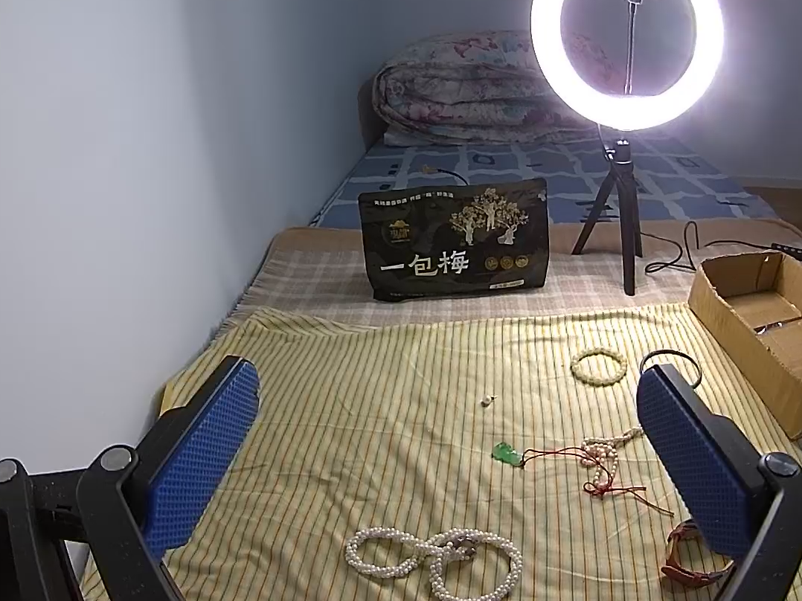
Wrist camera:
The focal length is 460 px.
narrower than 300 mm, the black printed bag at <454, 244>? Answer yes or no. yes
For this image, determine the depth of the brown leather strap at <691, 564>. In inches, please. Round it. approx. 9 in
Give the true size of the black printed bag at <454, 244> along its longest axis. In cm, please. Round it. approx. 24 cm
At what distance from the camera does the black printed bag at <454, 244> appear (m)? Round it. approx. 0.58 m
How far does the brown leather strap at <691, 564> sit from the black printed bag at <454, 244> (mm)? approx. 445 mm
